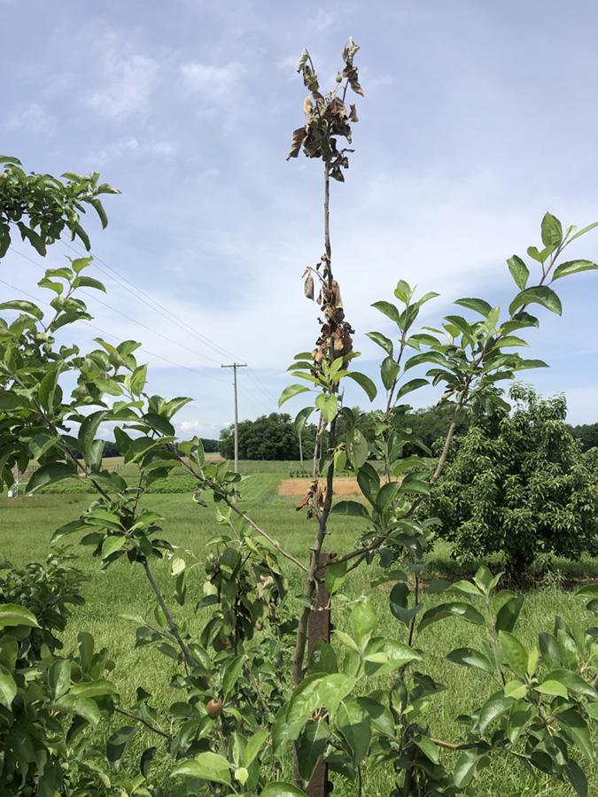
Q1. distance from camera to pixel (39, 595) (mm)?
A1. 1737 mm.

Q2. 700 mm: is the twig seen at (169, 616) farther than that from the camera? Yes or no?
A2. Yes.

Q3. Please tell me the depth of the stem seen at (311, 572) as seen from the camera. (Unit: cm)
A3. 161.1 cm.

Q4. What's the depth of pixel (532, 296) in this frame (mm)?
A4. 1590 mm.

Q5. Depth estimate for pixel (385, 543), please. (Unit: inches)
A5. 63.2 in.

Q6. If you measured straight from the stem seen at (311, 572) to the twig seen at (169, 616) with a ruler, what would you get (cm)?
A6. 33.4 cm.

